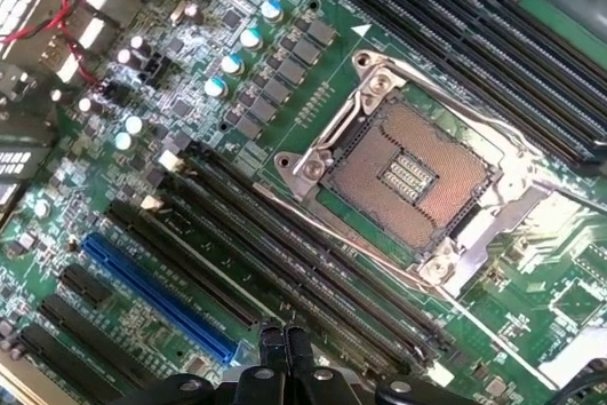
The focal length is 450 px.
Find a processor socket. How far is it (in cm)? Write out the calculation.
Position in the image: (404, 180)
Endpoints: (327, 123), (505, 232)
Apparent size = sqrt((505 - 327)^2 + (232 - 123)^2) = 209 px
True size: about 8.7 cm
Depth = focal length * true size / apparent size = 450 * 8.7 / 209 = 18.7 cm
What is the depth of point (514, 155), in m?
0.192
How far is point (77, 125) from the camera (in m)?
0.221
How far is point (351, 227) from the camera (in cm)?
20.5
